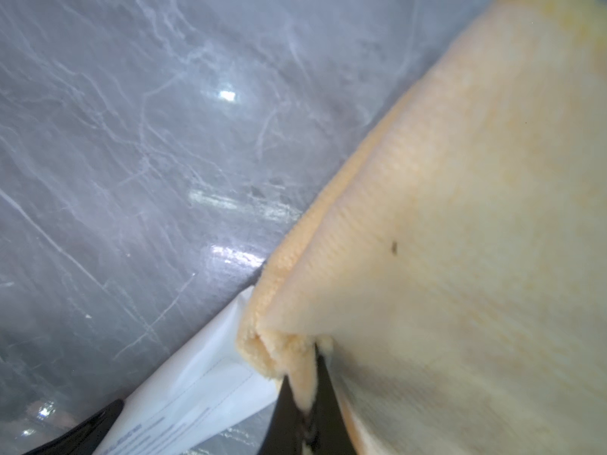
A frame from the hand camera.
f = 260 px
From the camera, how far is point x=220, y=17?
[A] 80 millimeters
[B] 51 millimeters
[A] 80 millimeters
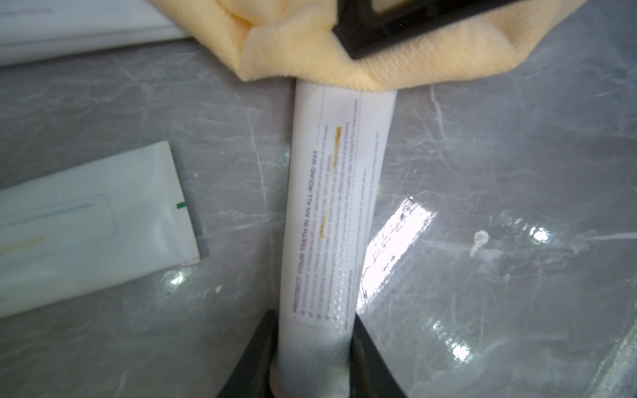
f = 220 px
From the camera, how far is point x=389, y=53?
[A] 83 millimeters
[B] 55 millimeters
[A] 83 millimeters
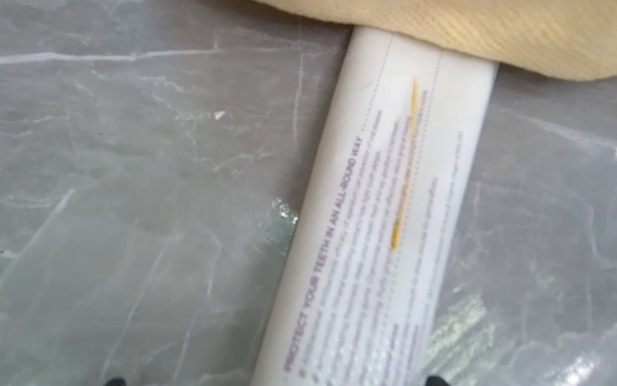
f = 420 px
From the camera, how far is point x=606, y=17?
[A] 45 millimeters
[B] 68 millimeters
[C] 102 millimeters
[C] 102 millimeters
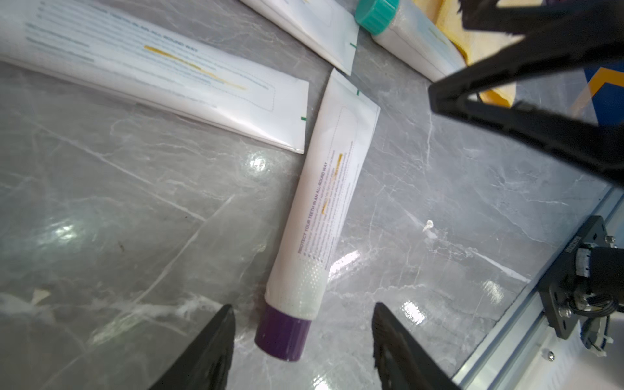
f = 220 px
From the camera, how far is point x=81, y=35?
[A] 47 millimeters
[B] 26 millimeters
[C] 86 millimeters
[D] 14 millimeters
[C] 86 millimeters
